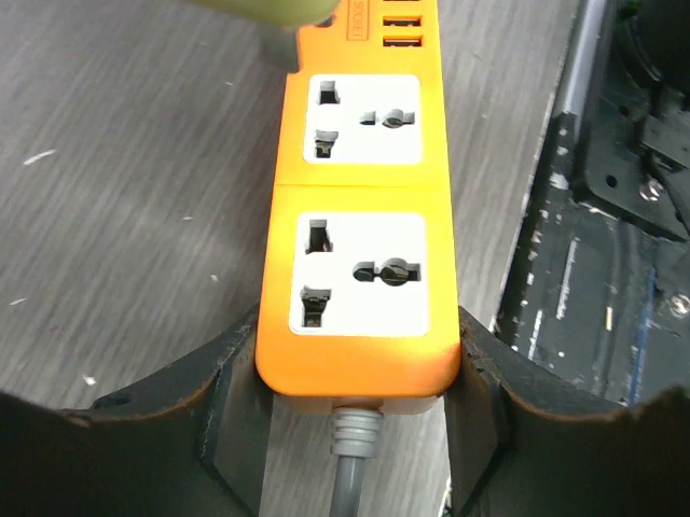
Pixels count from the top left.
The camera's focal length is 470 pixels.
Question: So which is further, the point at <524, 199> or the point at <61, 347>?
Answer: the point at <524, 199>

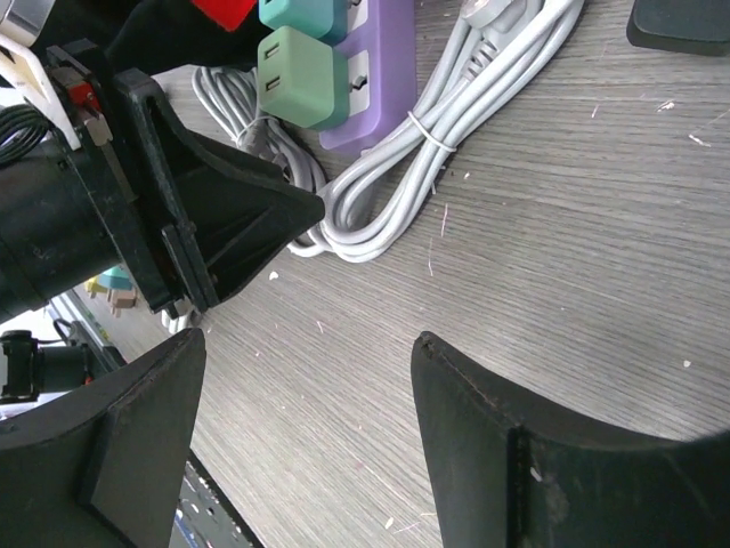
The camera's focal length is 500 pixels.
Question: So which is further, the point at <155, 292> or the point at <362, 345>?
Answer: the point at <362, 345>

